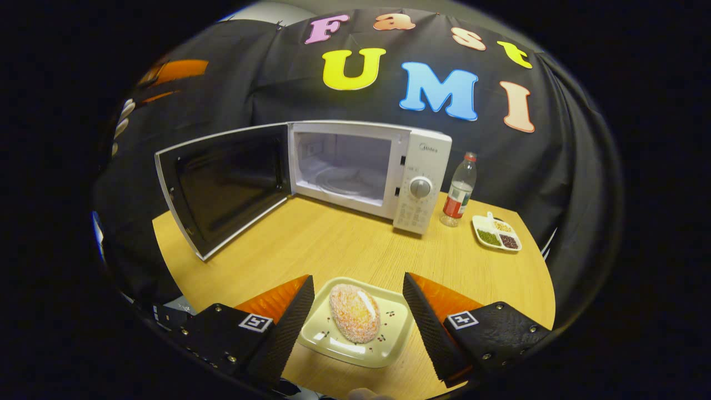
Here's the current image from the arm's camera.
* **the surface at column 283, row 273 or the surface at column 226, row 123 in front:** the surface at column 283, row 273
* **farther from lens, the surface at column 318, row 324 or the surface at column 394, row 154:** the surface at column 394, row 154
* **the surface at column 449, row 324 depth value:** 0.06 m
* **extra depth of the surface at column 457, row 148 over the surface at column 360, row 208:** 0.19 m
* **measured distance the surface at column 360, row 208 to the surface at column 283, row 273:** 0.25 m
